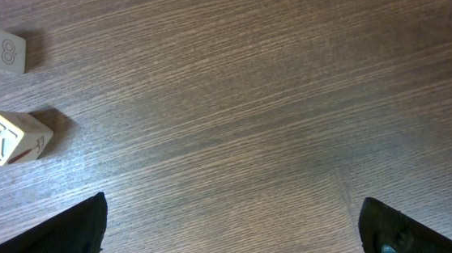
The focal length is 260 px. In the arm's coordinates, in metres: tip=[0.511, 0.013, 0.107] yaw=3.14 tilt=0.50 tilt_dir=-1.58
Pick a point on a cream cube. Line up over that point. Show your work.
Cream cube: at (13, 136)
Spot straight below the gripper: (233, 167)
Gap right in the picture ≈ -0.157 m
Gap up in the picture ≈ 0.025 m
Picture right, in the arm's axes = (cos(yaw), sin(yaw)) = (cos(3.14), sin(3.14)) = (-1.000, 0.002)
Picture up, in the arm's axes = (-sin(yaw), cos(yaw)) = (-0.002, -1.000)
Move = gap right × picture right + gap up × picture up = -0.157 × (-1.000, 0.002) + 0.025 × (-0.002, -1.000) = (0.157, -0.025) m
Target = tip + move = (0.511, 0.013) + (0.157, -0.025) = (0.668, -0.012) m
Length of the move = √(0.157² + (-0.025)²) = 0.159 m
Already lined up (within 0.02 m)? 0.159 ≥ 0.02, so no
